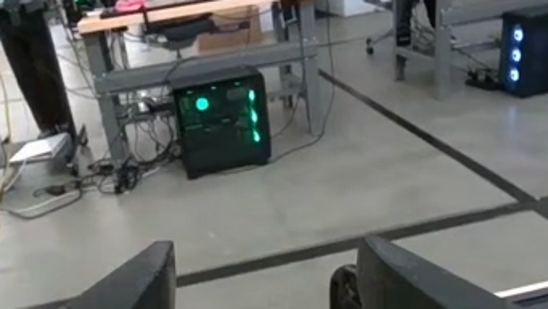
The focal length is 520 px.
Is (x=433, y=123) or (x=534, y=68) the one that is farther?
(x=534, y=68)

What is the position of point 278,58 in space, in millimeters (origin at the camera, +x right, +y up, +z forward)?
(18, 507, 2810)

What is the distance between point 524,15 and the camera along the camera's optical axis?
3.187 meters

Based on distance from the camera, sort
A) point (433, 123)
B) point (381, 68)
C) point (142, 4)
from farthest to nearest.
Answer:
point (381, 68) → point (433, 123) → point (142, 4)

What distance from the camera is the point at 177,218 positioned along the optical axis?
2.292 m

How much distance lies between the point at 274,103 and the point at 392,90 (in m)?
0.833

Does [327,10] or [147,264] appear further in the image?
[327,10]

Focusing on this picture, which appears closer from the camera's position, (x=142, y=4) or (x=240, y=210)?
(x=240, y=210)

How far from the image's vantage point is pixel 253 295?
68.70 inches

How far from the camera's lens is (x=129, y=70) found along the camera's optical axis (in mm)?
2610

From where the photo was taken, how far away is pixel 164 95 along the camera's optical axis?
2.747m

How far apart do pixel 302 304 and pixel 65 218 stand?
1.309 metres

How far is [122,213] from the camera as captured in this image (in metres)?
2.390

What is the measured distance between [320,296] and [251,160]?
3.753 ft

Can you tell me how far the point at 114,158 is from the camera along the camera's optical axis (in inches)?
108.04

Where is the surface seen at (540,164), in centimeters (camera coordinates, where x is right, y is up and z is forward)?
(117.4, -4.9, 244.5)

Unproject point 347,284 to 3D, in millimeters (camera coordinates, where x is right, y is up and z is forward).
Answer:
(49, -87, 354)

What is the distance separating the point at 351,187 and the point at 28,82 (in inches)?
76.63

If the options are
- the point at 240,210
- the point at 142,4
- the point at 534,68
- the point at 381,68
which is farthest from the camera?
the point at 381,68

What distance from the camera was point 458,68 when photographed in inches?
145.89

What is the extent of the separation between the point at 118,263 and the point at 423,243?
3.791 feet

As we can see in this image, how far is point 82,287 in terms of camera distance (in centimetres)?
186.1

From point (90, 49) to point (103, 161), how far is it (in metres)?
0.625
